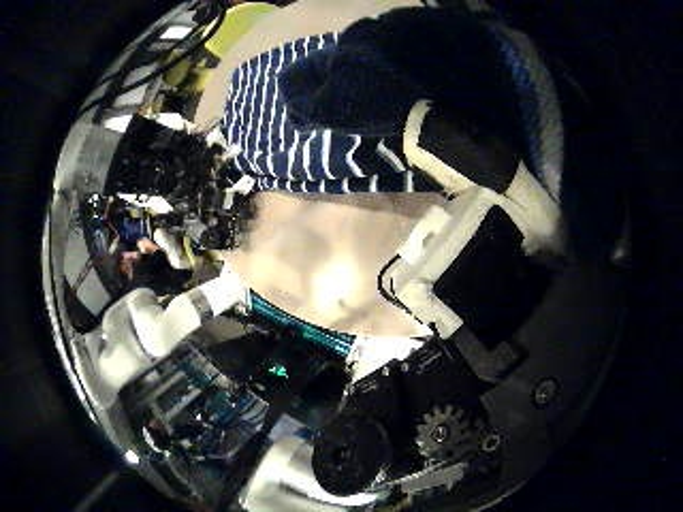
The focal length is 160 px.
Find the depth of the point at x=370, y=225. Reply in plain English. Answer: The distance between the lens and the point at x=370, y=225 is 20.6 centimeters.
I need the actual distance from the point at x=265, y=312 to the point at x=391, y=244, not the on-screen one. Reply in plain English. Answer: The point at x=391, y=244 lies at a distance from the point at x=265, y=312 of about 42.0 centimeters.
Compute the depth of the point at x=293, y=269 in camera coordinates. Reply in plain English. Answer: The distance from the camera to the point at x=293, y=269 is 27.5 centimeters.
How far off is the point at x=233, y=195 from the point at x=293, y=269? Reply in plain English. Answer: The real-world distance between the point at x=293, y=269 and the point at x=233, y=195 is approximately 16.4 centimeters.
Looking at this photo, is the point at x=391, y=244 or the point at x=372, y=306 farther from where the picture was taken? Reply in plain English. Answer: Between the point at x=391, y=244 and the point at x=372, y=306, the greater distance from the camera belongs to the point at x=372, y=306.
What is the depth value of the point at x=398, y=229? Reply in plain English. Answer: Looking through the camera, the point at x=398, y=229 is about 19.5 centimeters away.
I'd like the distance from the camera to the point at x=233, y=195. Reply in plain English. Answer: The camera is separated from the point at x=233, y=195 by 23.1 centimeters.
what depth is the point at x=265, y=312 at
Reply in plain English. Answer: The point at x=265, y=312 appears at a camera distance of 44.4 centimeters.
